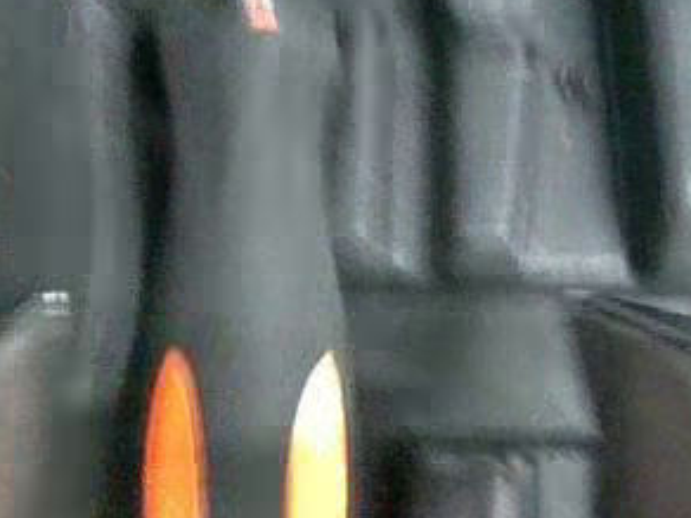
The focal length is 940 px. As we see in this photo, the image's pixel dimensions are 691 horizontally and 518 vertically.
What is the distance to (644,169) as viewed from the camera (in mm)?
136

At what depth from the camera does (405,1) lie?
0.145 m

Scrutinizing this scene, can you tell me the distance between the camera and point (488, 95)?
141 mm

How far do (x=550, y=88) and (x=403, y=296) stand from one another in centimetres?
3.8

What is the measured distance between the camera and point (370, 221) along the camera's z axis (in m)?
0.135

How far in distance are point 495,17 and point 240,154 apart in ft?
0.168

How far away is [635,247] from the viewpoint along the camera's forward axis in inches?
5.35

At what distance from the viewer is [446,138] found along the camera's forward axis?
13.9 cm

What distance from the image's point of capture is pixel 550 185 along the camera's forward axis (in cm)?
13.8

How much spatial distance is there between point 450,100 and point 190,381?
6.1cm

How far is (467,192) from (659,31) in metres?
0.034

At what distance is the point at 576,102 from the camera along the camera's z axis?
14.1 centimetres

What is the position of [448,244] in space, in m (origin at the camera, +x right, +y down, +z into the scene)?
(0.014, -0.002, 0.136)

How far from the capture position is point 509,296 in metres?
0.135

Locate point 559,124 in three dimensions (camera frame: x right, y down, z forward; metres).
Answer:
(0.030, -0.019, 0.140)

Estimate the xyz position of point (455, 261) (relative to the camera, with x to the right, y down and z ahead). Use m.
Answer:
(0.015, 0.000, 0.135)
